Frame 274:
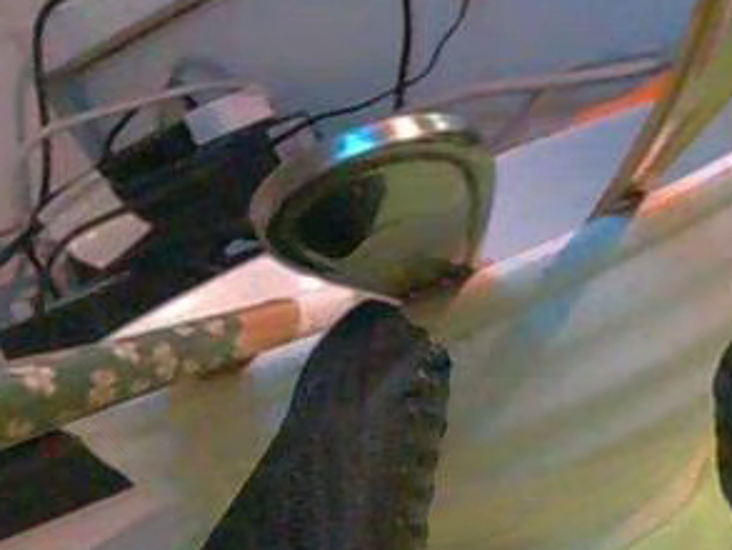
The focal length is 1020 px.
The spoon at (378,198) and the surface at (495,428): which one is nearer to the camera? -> The spoon at (378,198).
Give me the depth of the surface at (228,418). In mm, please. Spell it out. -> One hundred forty-five millimetres.
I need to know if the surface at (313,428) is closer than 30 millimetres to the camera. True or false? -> False.
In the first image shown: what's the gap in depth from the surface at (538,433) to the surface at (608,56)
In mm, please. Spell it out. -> Three hundred eighty-one millimetres.
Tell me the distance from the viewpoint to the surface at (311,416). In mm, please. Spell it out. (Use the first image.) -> Eighty-three millimetres.
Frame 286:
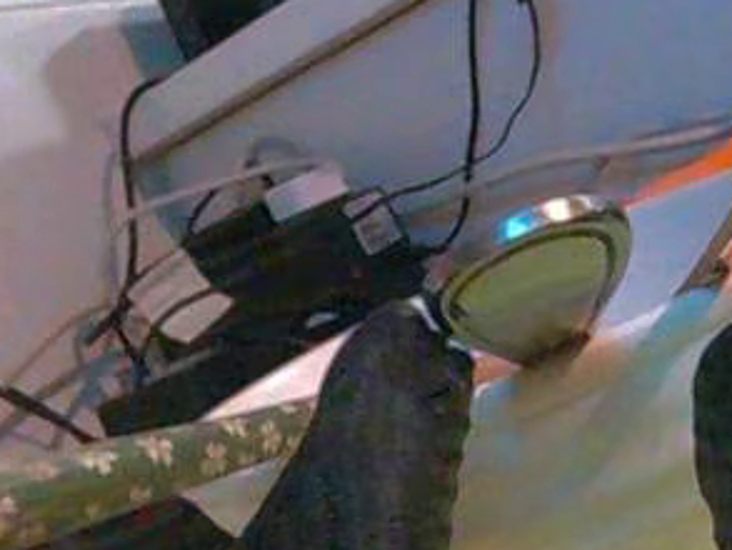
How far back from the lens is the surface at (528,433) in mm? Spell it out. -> One hundred thirty-nine millimetres.
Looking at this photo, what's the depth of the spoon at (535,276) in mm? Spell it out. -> One hundred fourteen millimetres.
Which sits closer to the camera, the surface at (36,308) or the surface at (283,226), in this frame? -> The surface at (283,226).
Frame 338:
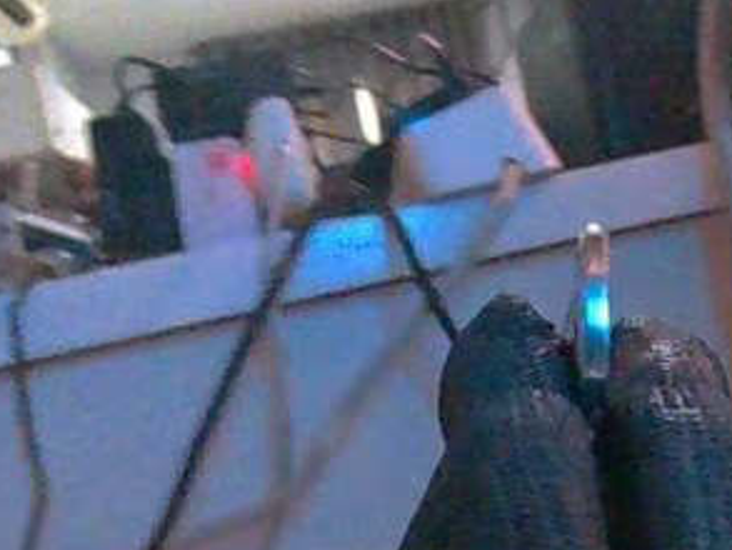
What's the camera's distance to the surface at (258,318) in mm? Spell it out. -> Four hundred seventy-two millimetres.
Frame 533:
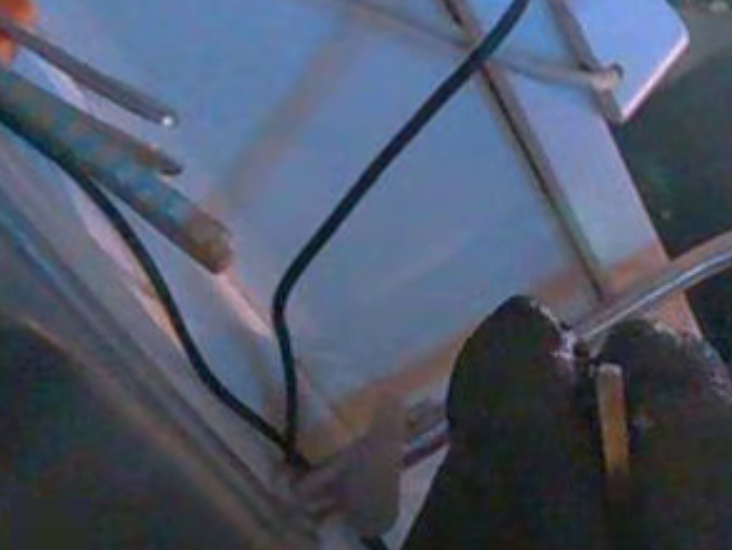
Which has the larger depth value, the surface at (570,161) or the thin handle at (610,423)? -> The surface at (570,161).
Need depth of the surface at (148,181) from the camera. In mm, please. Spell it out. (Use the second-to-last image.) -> Five hundred eighty-five millimetres.
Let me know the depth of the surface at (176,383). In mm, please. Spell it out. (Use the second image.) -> Four hundred twenty-five millimetres.
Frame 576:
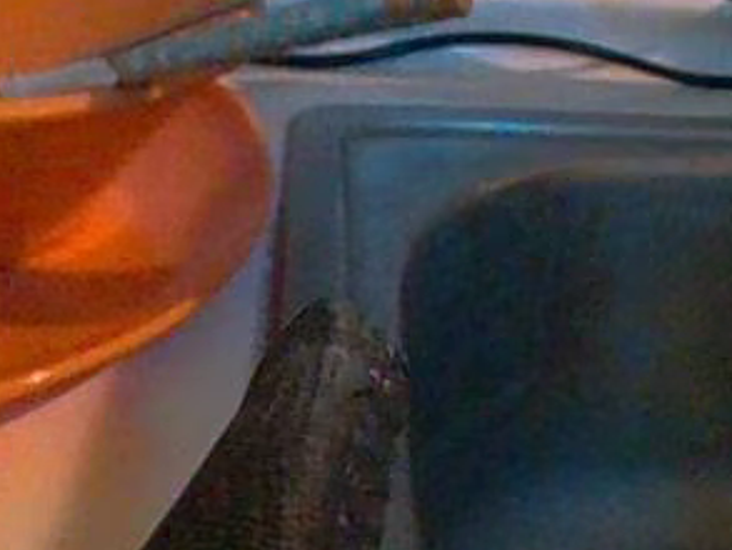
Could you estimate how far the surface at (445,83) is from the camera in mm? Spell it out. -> Four hundred thirty-five millimetres.
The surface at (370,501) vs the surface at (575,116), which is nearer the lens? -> The surface at (370,501).
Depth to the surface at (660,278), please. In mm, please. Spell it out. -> Three hundred ninety-three millimetres.
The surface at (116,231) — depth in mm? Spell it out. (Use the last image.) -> Two hundred ninety-five millimetres.
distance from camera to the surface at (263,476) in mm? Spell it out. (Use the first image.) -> Seventy-seven millimetres.
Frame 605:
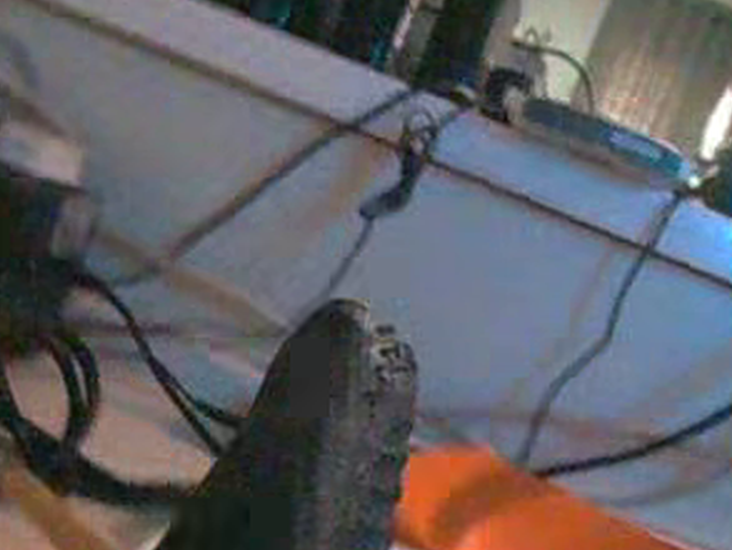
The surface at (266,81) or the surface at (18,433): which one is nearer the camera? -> The surface at (18,433).
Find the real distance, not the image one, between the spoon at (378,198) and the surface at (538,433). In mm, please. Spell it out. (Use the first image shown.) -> Sixty millimetres.
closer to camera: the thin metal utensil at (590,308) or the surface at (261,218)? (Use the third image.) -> The thin metal utensil at (590,308).
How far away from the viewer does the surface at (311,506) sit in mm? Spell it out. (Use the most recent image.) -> Sixty-nine millimetres.
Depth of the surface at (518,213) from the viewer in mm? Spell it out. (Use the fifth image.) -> Three hundred sixty-five millimetres.
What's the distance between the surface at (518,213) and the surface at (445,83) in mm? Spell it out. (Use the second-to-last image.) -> Ninety-five millimetres.
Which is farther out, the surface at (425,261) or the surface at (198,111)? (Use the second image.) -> The surface at (198,111).
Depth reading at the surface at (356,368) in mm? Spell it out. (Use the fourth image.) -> Five hundred fifty-five millimetres.
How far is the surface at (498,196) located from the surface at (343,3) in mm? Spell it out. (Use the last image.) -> One hundred eighty-one millimetres.
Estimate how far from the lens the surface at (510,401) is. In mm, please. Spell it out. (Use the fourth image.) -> Seventy-seven millimetres.
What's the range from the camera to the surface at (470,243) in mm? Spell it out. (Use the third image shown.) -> Five hundred twelve millimetres.
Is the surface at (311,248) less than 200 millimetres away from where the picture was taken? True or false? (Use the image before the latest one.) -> False.
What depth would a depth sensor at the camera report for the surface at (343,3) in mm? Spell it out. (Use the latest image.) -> Six hundred ninety-eight millimetres.
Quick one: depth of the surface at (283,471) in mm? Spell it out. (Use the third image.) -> Five hundred twenty-eight millimetres.
